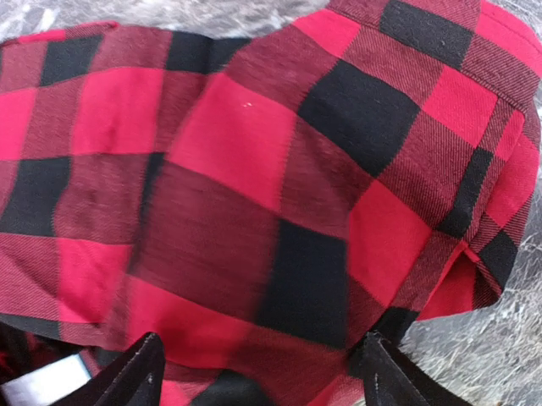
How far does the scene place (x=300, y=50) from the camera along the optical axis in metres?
0.110

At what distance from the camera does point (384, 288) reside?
98 millimetres

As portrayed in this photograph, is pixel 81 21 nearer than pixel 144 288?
No

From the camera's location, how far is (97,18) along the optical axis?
0.125 meters

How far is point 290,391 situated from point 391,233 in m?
0.072

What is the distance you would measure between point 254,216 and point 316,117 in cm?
4.4

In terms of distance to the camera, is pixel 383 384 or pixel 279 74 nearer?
pixel 383 384

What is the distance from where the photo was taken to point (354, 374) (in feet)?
0.330

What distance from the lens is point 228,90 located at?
0.107 metres

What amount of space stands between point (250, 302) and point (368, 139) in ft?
0.238

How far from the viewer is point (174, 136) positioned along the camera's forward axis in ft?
0.354

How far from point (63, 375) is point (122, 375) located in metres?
0.079

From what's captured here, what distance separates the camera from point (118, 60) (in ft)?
0.353

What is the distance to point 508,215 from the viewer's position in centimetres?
8.8

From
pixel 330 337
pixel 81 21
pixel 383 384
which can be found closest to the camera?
pixel 383 384

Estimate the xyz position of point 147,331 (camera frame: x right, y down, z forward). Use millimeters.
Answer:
(-43, 48, 96)

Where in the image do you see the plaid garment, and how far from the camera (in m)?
(254, 186), 0.100 m

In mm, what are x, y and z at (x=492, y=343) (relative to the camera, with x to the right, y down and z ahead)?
(127, 78, 113)
